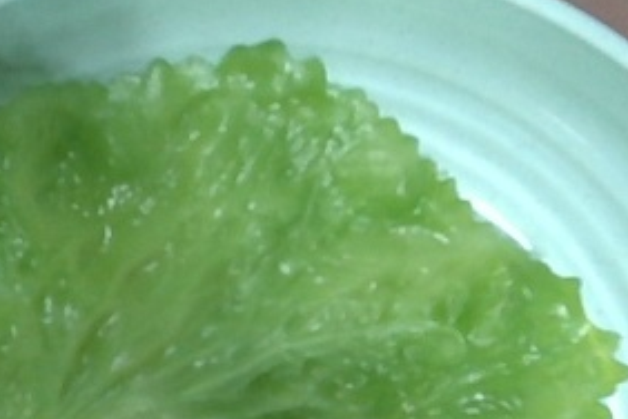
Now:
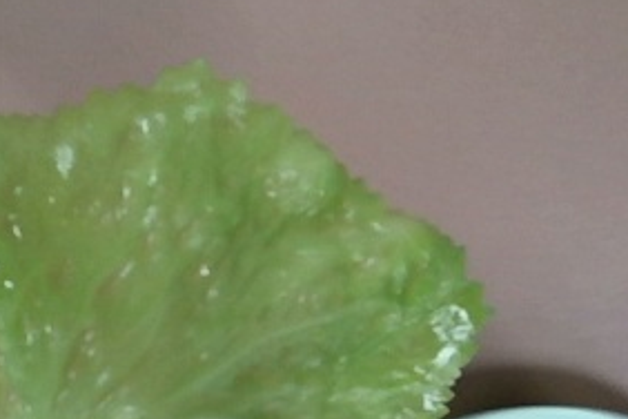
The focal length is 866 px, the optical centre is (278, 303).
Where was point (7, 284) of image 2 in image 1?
moved
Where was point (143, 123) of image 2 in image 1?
moved
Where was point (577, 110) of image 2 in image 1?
out of view
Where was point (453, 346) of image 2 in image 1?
moved
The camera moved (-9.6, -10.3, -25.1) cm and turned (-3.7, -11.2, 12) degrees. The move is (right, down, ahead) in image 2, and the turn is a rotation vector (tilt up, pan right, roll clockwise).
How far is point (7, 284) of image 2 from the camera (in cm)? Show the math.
Same point in image 1: it moved, so can't triangulate
Estimated depth ≈ 14.3 cm
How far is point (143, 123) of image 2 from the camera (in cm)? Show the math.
Same point in image 1: it moved, so can't triangulate
Estimated depth ≈ 14.6 cm
